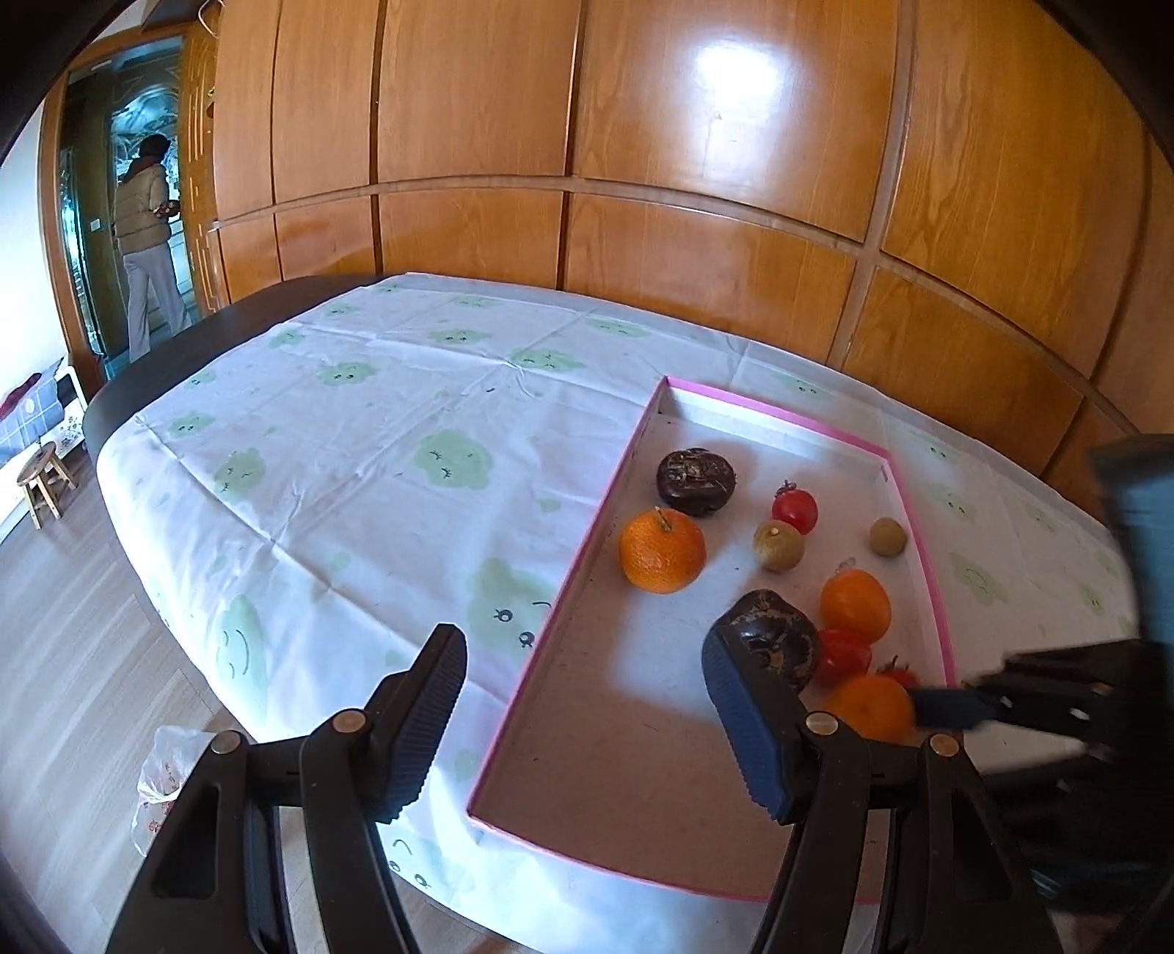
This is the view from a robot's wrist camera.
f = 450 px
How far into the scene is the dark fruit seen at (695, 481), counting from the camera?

24.0 centimetres

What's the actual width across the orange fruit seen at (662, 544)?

3.9 centimetres

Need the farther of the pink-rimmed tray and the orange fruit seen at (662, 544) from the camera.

The orange fruit

